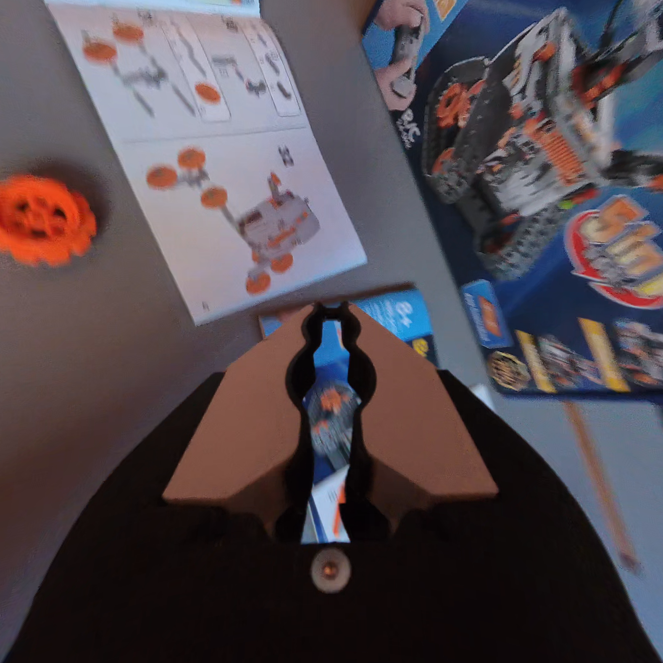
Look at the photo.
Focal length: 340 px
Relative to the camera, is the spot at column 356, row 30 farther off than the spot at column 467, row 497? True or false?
true
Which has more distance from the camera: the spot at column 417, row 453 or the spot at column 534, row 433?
the spot at column 534, row 433
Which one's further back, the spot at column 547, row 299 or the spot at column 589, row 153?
the spot at column 547, row 299
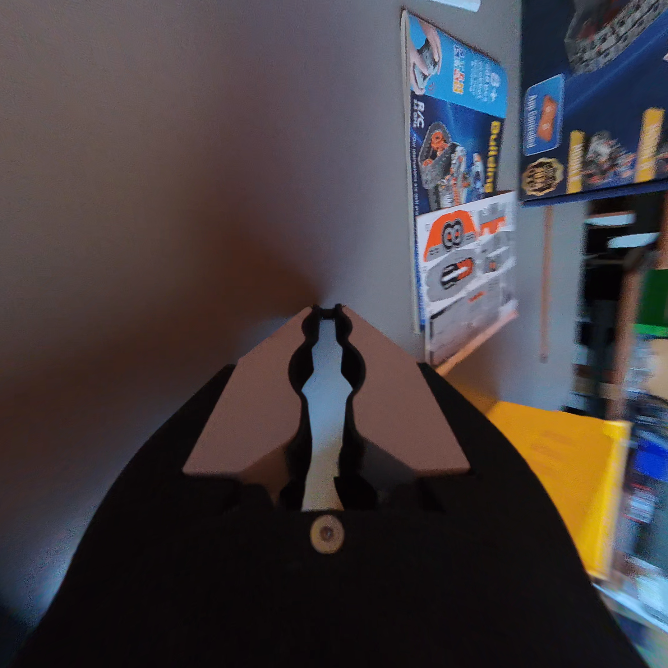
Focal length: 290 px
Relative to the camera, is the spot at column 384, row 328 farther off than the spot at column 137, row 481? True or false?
true
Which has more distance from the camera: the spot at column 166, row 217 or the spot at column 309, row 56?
the spot at column 309, row 56
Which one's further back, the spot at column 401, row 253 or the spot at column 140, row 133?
the spot at column 401, row 253
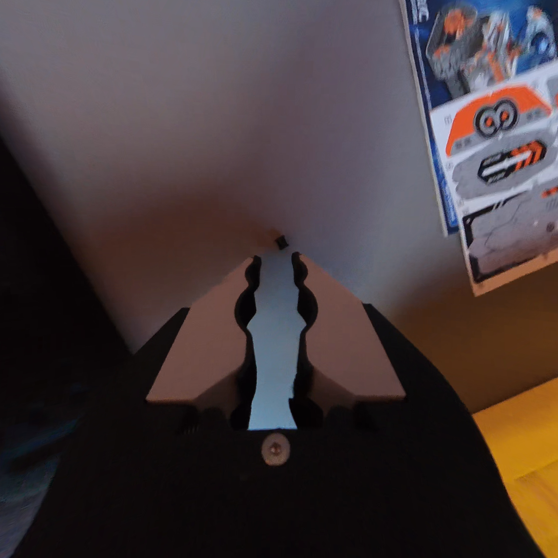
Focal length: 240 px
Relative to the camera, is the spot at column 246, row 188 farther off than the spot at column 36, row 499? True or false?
false
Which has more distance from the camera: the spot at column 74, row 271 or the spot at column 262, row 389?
the spot at column 262, row 389
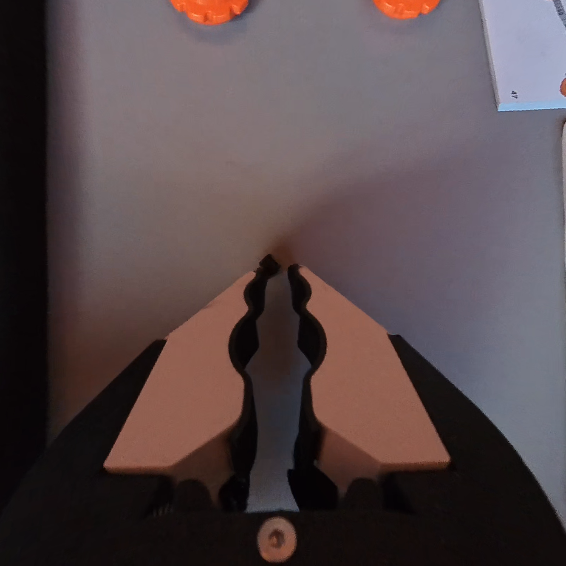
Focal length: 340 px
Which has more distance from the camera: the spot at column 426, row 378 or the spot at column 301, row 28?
the spot at column 301, row 28
